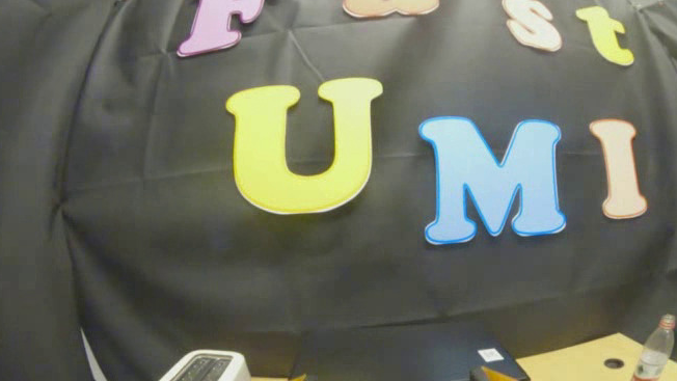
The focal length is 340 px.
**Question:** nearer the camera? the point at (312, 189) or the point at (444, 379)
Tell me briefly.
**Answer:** The point at (444, 379), by the look of it.

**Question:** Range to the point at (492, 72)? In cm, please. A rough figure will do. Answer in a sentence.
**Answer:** Its depth is about 71 centimeters.

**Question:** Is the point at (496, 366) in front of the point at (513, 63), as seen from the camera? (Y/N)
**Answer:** Y

